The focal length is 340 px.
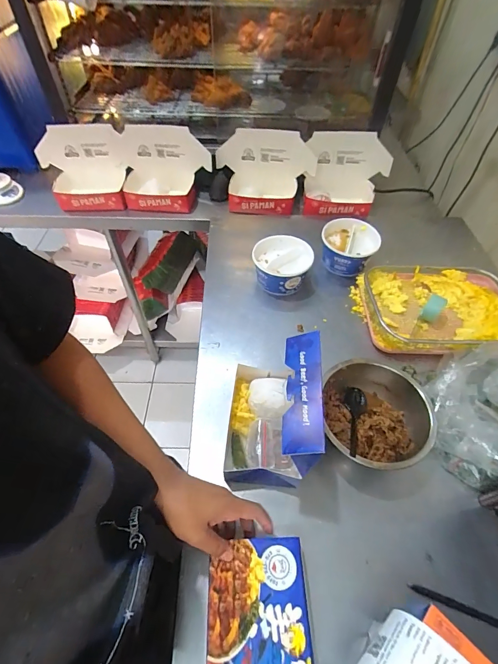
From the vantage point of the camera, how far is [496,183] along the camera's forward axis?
104.5 centimetres

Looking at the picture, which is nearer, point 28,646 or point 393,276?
point 28,646

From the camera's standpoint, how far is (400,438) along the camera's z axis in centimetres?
50.5

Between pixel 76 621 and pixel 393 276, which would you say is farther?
pixel 393 276

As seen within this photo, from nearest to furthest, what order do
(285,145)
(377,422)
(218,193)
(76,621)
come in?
(76,621) → (377,422) → (285,145) → (218,193)

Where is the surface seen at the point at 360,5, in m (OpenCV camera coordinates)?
(0.269, -0.791, 0.819)

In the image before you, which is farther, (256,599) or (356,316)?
(356,316)

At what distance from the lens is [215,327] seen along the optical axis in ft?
2.206

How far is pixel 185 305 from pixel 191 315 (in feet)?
0.171

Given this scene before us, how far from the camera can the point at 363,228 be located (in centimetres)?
76.0

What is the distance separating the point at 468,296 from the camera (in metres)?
0.673

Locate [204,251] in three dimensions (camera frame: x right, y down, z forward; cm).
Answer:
(-19.3, -35.3, 148.4)

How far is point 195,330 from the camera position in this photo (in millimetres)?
1431

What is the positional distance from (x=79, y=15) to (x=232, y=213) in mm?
724

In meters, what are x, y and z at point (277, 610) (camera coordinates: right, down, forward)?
(0.032, 0.304, 0.368)

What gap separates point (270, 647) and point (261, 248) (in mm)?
638

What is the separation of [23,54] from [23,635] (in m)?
1.314

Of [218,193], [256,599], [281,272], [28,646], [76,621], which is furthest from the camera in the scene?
[218,193]

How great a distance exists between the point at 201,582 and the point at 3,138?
1257 millimetres

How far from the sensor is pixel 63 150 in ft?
3.130

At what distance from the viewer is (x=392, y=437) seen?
503 millimetres

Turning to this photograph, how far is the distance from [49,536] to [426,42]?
5.199 ft

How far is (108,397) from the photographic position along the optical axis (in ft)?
1.233
